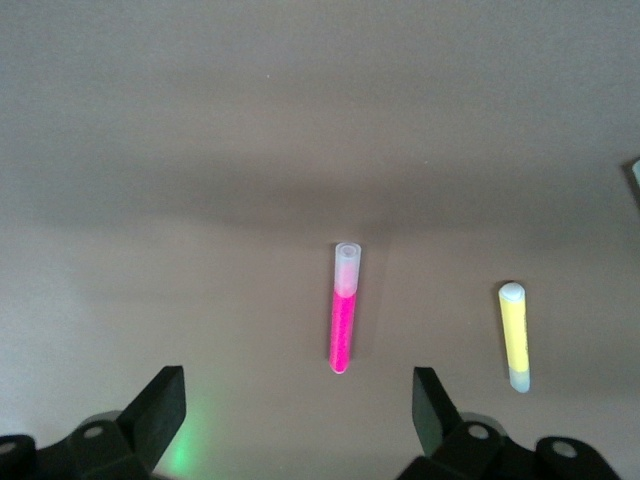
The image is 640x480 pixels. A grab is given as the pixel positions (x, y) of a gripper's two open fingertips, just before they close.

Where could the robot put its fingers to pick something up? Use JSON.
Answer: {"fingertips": [[489, 345], [539, 336]]}

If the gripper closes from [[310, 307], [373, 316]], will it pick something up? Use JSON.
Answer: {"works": true}

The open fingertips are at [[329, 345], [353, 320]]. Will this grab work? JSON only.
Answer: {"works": false, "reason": "too_narrow"}

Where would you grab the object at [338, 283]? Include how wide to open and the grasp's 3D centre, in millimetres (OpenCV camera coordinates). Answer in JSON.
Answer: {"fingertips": [[317, 311], [367, 313]], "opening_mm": 36, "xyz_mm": [14, 49, 278]}

